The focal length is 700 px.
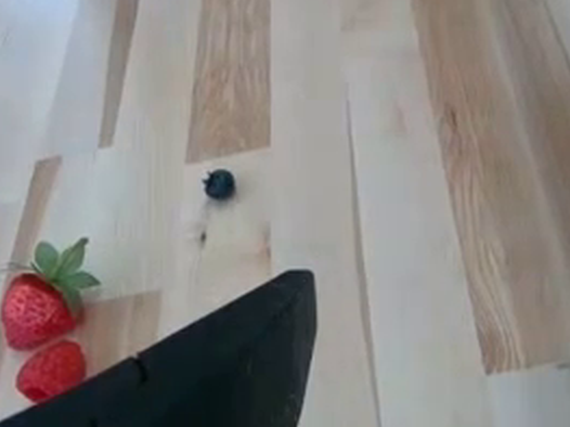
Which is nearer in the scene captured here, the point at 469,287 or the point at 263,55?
the point at 469,287

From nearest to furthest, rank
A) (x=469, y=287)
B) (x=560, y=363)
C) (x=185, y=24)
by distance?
(x=560, y=363) → (x=469, y=287) → (x=185, y=24)

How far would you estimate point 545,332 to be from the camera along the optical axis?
275mm

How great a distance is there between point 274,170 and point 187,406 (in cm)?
30.2

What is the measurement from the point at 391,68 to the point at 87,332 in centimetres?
20.1

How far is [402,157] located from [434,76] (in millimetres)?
57

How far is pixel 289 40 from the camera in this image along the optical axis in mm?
428

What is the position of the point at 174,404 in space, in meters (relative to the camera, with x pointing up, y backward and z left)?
(-0.018, -0.071, 0.010)

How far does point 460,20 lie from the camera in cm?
39.5

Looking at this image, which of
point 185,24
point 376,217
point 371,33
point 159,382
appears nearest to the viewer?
point 159,382

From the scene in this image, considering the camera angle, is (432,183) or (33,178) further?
(33,178)

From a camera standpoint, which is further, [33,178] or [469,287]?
[33,178]

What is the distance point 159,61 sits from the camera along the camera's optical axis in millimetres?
450

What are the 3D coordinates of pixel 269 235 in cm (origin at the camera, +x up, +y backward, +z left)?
(-1.0, -34.9, 0.6)

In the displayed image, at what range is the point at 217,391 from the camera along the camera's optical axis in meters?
0.077

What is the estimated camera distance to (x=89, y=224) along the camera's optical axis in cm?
38.9

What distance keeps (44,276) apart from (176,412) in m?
0.292

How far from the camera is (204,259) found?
1.156ft

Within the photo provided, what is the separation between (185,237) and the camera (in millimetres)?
364

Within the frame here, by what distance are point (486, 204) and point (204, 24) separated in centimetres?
23.0

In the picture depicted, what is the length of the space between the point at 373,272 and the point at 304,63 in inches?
5.84

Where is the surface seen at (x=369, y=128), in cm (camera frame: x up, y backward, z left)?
(4.4, -36.8, -4.4)

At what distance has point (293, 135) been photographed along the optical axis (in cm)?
38.2
